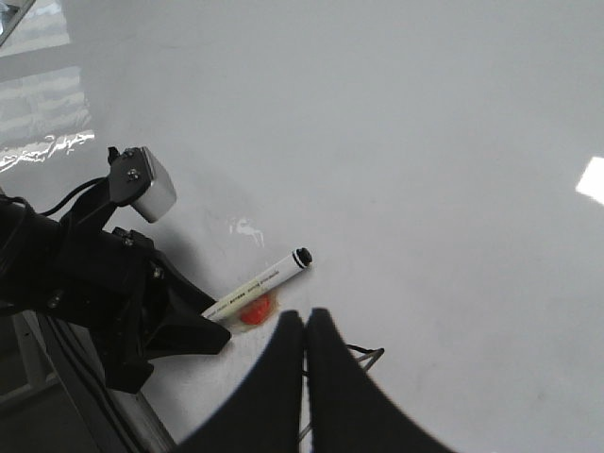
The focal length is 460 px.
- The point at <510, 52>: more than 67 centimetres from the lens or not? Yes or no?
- no
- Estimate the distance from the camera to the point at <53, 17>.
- It's 65.9 centimetres away.
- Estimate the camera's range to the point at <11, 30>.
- Somewhere near 69.4 centimetres.
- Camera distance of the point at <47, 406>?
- Estimated at 125.0 centimetres.
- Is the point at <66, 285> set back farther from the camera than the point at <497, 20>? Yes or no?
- no
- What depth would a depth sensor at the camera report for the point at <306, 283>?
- Somewhere near 36.2 centimetres.
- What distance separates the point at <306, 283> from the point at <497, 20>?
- Roughly 25.2 centimetres in a straight line.
